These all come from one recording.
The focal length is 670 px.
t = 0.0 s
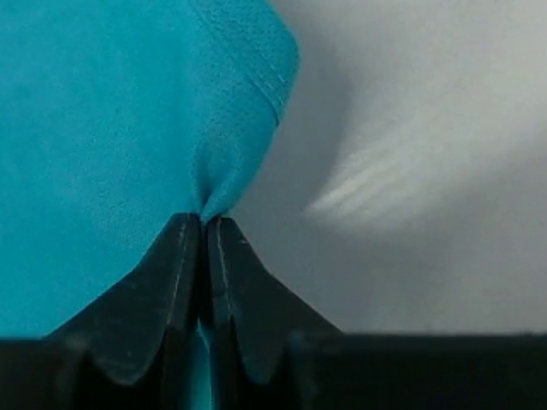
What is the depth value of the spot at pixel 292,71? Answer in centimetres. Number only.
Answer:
18.1
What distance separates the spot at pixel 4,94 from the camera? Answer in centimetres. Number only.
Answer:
20.8
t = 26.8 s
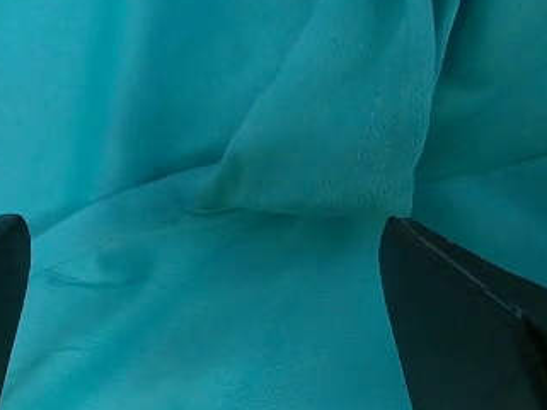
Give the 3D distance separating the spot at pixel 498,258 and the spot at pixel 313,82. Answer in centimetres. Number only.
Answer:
6.7
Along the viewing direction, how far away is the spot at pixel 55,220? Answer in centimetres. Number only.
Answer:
20.3
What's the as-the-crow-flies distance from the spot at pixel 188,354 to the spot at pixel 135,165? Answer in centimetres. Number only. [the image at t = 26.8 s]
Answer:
6.0
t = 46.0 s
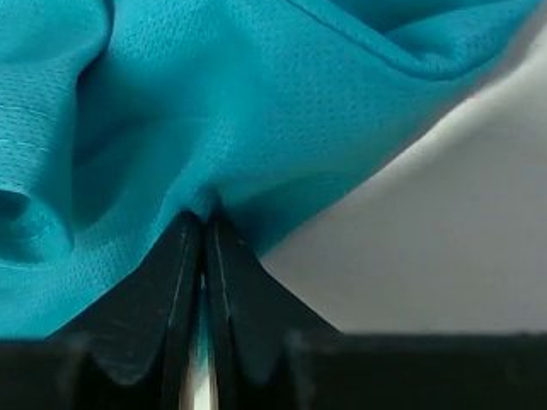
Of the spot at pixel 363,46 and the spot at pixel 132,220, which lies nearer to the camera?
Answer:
spot at pixel 363,46
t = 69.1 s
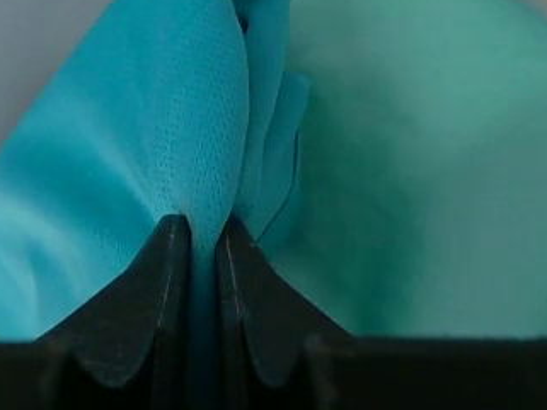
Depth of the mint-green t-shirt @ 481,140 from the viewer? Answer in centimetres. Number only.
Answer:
26.2
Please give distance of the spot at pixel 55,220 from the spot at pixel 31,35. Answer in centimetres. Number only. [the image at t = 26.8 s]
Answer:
5.7
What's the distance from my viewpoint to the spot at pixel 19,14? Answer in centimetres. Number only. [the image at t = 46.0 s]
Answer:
14.5
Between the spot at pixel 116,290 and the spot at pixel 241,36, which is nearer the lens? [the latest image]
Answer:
spot at pixel 116,290
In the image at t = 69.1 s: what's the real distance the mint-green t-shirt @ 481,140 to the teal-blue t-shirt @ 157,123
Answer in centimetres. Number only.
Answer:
15.5
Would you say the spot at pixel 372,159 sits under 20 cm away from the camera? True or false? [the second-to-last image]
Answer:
true
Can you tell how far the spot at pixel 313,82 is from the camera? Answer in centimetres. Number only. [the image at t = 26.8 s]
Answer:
17.7
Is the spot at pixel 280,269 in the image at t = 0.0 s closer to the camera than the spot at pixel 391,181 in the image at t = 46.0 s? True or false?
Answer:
false
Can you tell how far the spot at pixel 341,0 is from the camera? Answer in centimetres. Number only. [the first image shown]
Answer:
19.2
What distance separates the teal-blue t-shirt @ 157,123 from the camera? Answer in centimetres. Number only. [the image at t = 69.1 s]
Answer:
14.6
